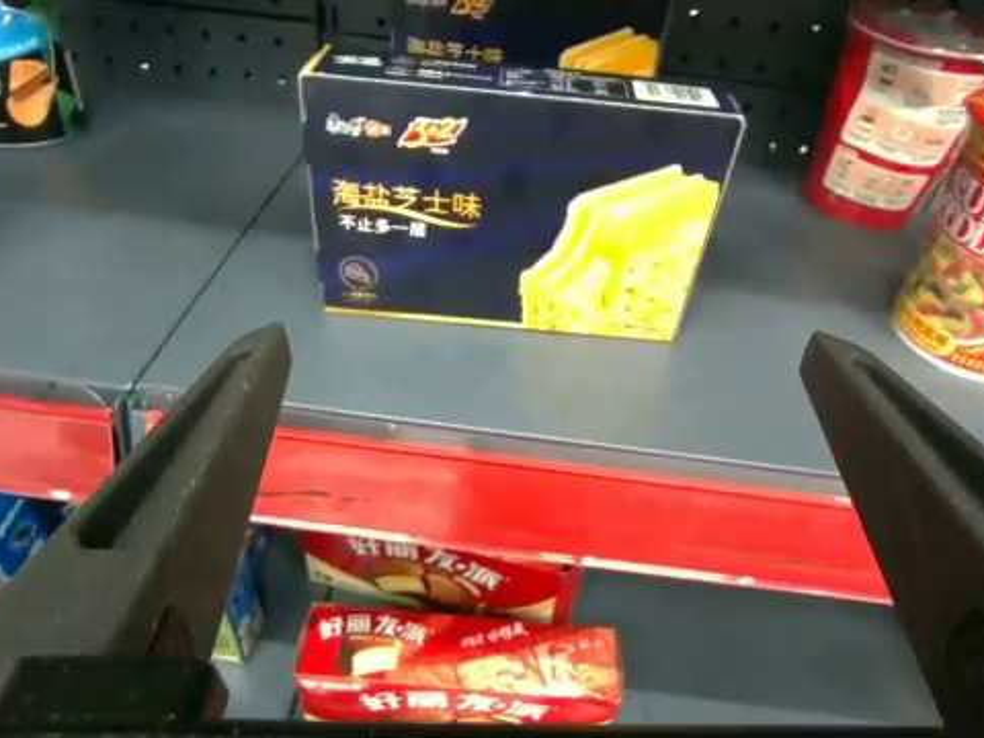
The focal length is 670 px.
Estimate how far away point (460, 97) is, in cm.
22.9
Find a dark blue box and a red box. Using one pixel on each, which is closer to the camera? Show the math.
Dark blue box: pixel (517, 195), depth ≈ 25.3 cm
Red box: pixel (456, 667), depth ≈ 48.8 cm
Compare the depths: 25.3 < 48.8
Answer: dark blue box
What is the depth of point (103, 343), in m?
0.27
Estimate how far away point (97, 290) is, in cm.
29.7
